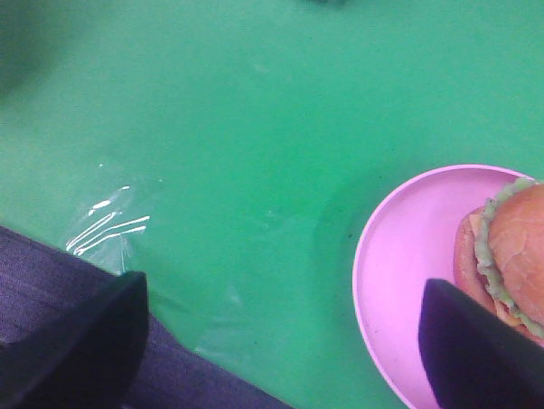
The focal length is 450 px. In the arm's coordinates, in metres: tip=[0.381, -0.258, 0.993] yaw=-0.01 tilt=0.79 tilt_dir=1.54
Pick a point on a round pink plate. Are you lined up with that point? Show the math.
Round pink plate: at (407, 260)
Spot straight below the gripper: (277, 362)
Gap right in the picture ≈ 0.103 m
Gap up in the picture ≈ 0.075 m
Picture right, in the arm's axes = (cos(yaw), sin(yaw)) = (cos(-0.01), sin(-0.01)) = (1.000, -0.010)
Picture up, in the arm's axes = (-sin(yaw), cos(yaw)) = (0.010, 1.000)
Move = gap right × picture right + gap up × picture up = 0.103 × (1.000, -0.010) + 0.075 × (0.010, 1.000) = (0.104, 0.074) m
Goal = tip + move = (0.381, -0.258) + (0.104, 0.074) = (0.485, -0.184) m
Distance to move = √(0.104² + 0.074²) = 0.128 m
Lined up (within 0.02 m)? 0.128 ≥ 0.02, so no
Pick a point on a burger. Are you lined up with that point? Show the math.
Burger: at (532, 256)
Spot straight below the gripper: (277, 362)
Gap right in the picture ≈ 0.153 m
Gap up in the picture ≈ 0.054 m
Picture right, in the arm's axes = (cos(yaw), sin(yaw)) = (cos(-0.01), sin(-0.01)) = (1.000, -0.010)
Picture up, in the arm's axes = (-sin(yaw), cos(yaw)) = (0.010, 1.000)
Move = gap right × picture right + gap up × picture up = 0.153 × (1.000, -0.010) + 0.054 × (0.010, 1.000) = (0.154, 0.052) m
Goal = tip + move = (0.381, -0.258) + (0.154, 0.052) = (0.535, -0.206) m
Distance to move = √(0.154² + 0.052²) = 0.163 m
Lined up (within 0.02 m)? 0.163 ≥ 0.02, so no
